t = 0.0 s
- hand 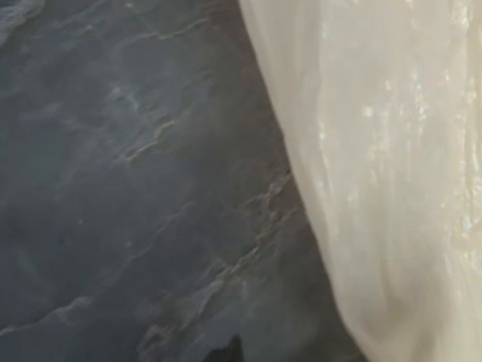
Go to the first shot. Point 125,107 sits 4.8 inches from the camera.
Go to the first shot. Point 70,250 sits 4.8 inches from the camera.
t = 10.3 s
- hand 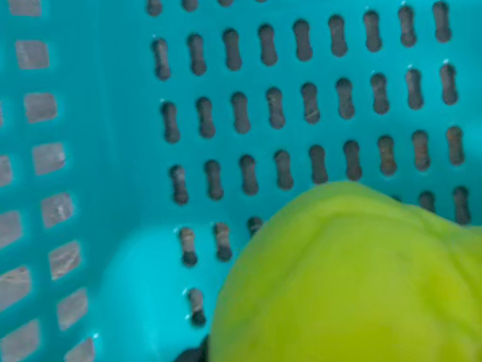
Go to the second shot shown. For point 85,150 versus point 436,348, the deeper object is point 85,150.
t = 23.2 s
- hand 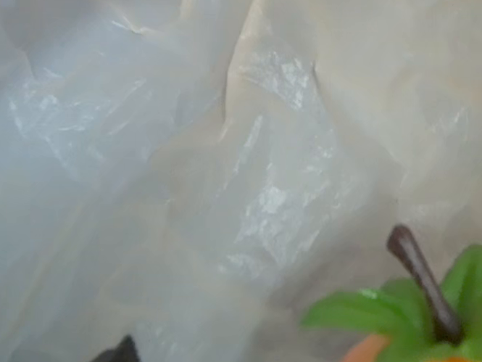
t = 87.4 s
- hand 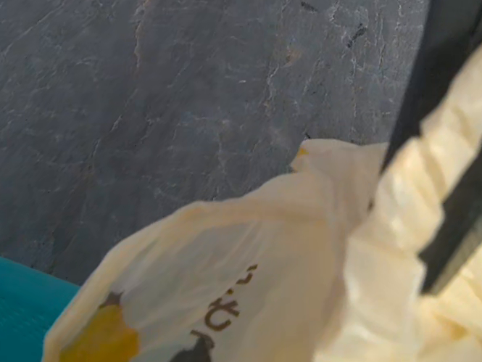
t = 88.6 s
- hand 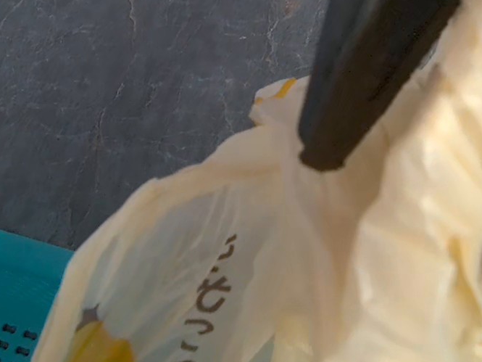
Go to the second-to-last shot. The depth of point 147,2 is 18.6 inches.
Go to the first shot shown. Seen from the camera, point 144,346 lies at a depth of 4.9 inches.
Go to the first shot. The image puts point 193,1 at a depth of 4.8 inches.
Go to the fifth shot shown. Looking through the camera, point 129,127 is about 16.1 inches away.
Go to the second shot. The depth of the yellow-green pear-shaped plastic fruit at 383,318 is 2.9 inches.
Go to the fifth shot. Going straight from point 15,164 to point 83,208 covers 2.6 inches.
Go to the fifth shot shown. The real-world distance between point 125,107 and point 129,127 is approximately 0.7 inches.
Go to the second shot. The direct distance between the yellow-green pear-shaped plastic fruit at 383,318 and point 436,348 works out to 0.4 inches.
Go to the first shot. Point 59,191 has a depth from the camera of 4.8 inches.
